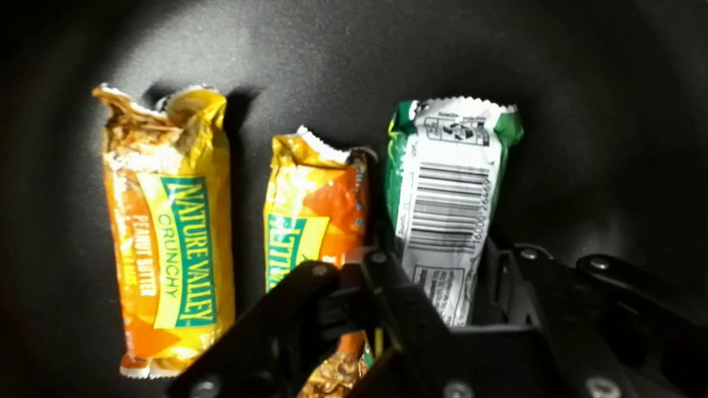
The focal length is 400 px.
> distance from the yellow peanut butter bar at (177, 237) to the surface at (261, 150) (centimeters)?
4.8cm
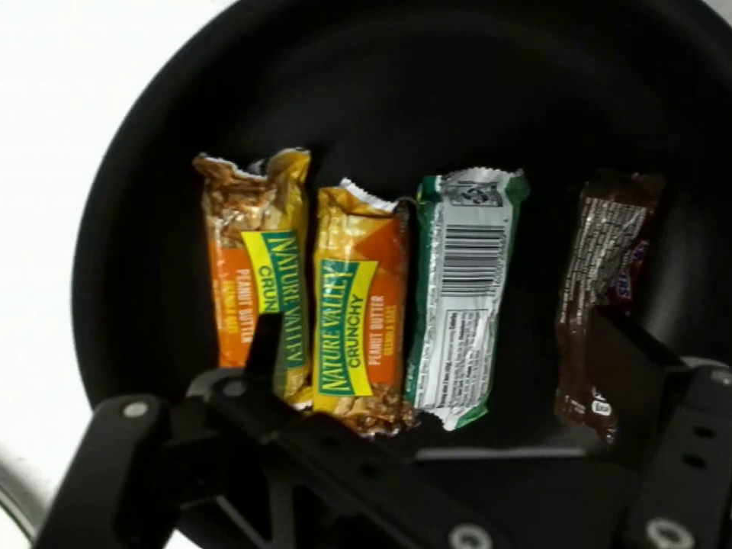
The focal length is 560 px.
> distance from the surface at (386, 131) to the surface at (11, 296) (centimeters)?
18.8cm
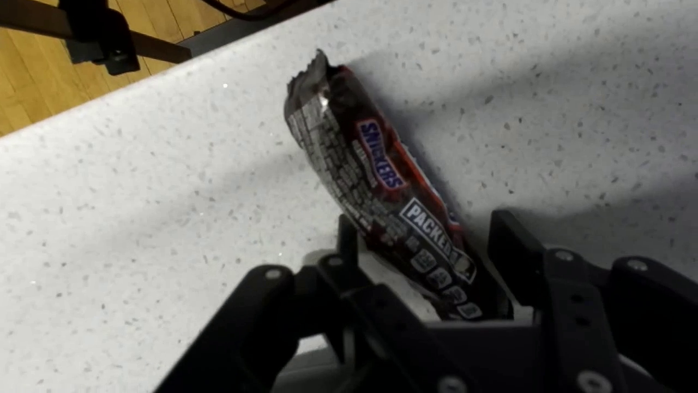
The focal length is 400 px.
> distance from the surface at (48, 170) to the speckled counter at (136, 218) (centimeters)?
4.1cm
